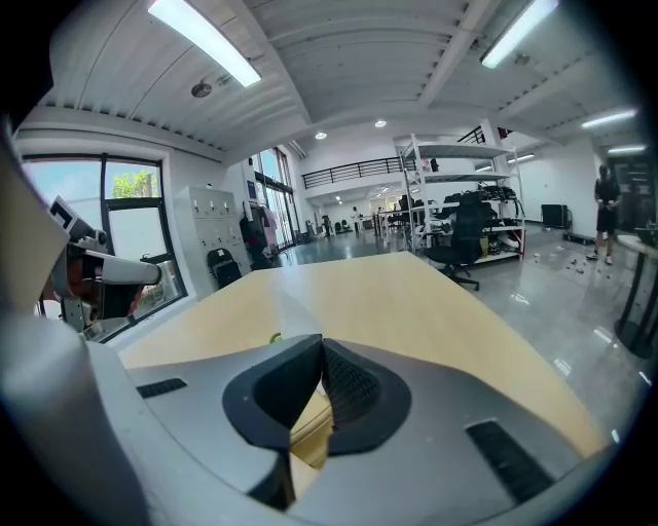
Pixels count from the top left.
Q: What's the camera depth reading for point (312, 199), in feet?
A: 16 ft.
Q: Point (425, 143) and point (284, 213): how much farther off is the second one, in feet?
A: 10 ft.
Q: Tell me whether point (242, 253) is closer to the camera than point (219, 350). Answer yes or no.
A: No.
